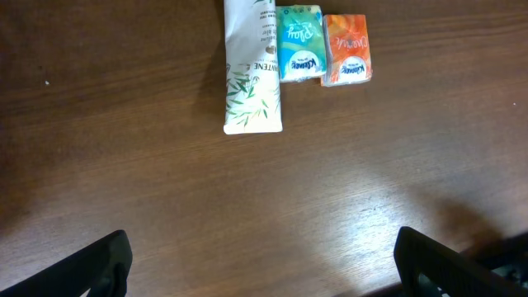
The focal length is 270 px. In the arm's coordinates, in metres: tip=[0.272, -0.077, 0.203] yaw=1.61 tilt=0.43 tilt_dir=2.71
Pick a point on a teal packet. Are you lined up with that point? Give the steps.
Teal packet: pixel (301, 53)
Where the gripper would land: (225, 164)
Offset right in the picture ≈ 0.077 m
Offset up in the picture ≈ 0.120 m
Picture right, in the arm's axes = (cos(yaw), sin(yaw)) = (cos(1.61), sin(1.61)) = (-0.039, 0.999)
Picture up, in the arm's axes = (-sin(yaw), cos(yaw)) = (-0.999, -0.039)
Move = offset right × picture right + offset up × picture up = 0.077 × (-0.039, 0.999) + 0.120 × (-0.999, -0.039) = (-0.123, 0.072) m
Goal = tip + move = (0.272, -0.077) + (-0.123, 0.072) = (0.149, -0.005) m
Distance to move = √((-0.123)² + 0.072²) = 0.143 m
Lined up (within 0.02 m)? 0.143 ≥ 0.02, so no
